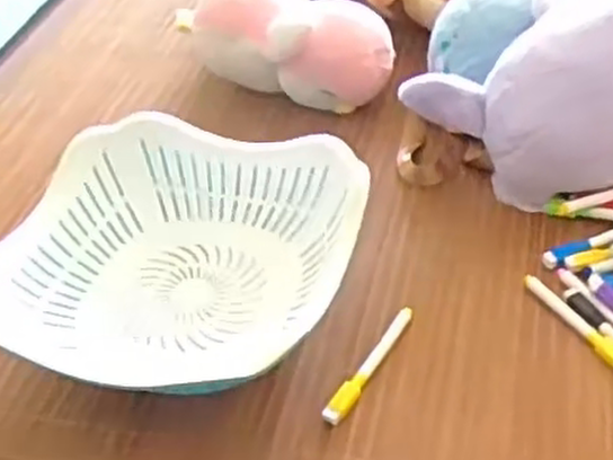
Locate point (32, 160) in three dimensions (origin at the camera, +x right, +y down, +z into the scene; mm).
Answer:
(-278, -71, 902)

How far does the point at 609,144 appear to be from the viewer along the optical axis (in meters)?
0.71

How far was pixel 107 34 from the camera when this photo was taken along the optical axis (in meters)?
1.08

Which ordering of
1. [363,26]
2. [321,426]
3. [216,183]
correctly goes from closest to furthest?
[321,426] < [216,183] < [363,26]

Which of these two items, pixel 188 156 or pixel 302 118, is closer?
pixel 188 156

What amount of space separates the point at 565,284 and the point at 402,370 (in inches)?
5.91

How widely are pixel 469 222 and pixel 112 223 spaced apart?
1.008 ft

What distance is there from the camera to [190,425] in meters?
0.64

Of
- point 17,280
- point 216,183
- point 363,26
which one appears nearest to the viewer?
point 17,280

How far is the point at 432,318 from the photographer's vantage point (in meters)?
0.67

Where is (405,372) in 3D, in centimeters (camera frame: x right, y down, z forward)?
(7.2, 10.4, 62.7)

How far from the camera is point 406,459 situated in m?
0.57

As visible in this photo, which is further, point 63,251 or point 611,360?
point 63,251

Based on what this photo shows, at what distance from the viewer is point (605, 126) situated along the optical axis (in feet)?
2.30

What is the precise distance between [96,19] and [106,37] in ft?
0.20

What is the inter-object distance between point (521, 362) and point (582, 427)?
6.8 centimetres

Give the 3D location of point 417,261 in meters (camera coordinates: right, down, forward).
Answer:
(0.093, 0.026, 0.715)

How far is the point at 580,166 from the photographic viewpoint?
71.9cm

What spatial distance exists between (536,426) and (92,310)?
34.7 cm

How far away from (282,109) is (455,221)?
0.26 metres

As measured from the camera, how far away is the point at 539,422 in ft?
1.92

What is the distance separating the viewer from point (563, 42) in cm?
69.8

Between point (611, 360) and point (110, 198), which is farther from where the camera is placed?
point (110, 198)
